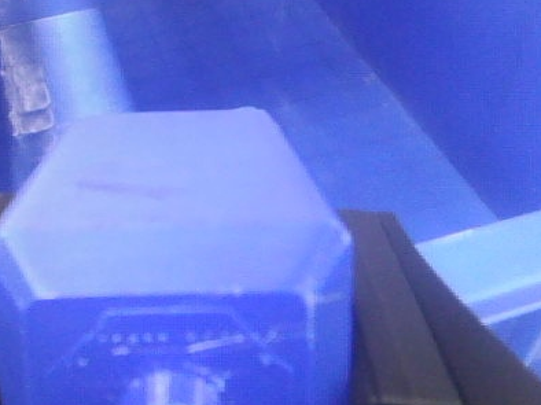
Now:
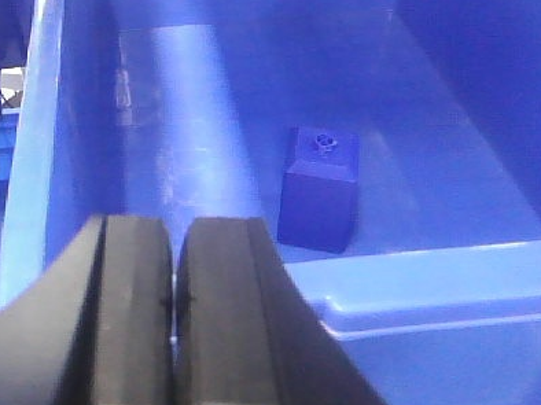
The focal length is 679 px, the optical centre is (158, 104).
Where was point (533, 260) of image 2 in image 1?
[457, 259]
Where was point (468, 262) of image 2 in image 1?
hidden
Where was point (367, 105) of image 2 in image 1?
[269, 73]
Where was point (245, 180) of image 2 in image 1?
hidden
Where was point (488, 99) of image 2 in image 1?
[391, 51]
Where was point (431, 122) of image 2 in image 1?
[338, 83]
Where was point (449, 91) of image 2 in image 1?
[352, 46]
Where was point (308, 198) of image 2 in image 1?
hidden
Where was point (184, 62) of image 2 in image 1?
[71, 54]
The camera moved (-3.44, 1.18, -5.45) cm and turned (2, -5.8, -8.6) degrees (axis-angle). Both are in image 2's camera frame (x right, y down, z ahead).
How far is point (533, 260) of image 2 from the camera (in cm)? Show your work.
In image 1: (457, 259)
Lens distortion: small
With the camera's turn undone = (457, 259) rotated by (-2, 5.8, 8.6) degrees = (516, 344)
Parallax in y = 344 - 260 = 84 px
Pixels from centre = 344 - 104 = 240 px
Depth = (focal length × move down - pixels from centre × move ahead) / parallax = (679 × 1.18 - 240 × (-5.45)) / 84 = (801.22 - (-1308)) / 84 = 2109.22 / 84 = 25.1 cm
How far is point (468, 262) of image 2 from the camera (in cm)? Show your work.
In image 1: hidden, so can't triangulate
Depth by eye ≈ 24.9 cm
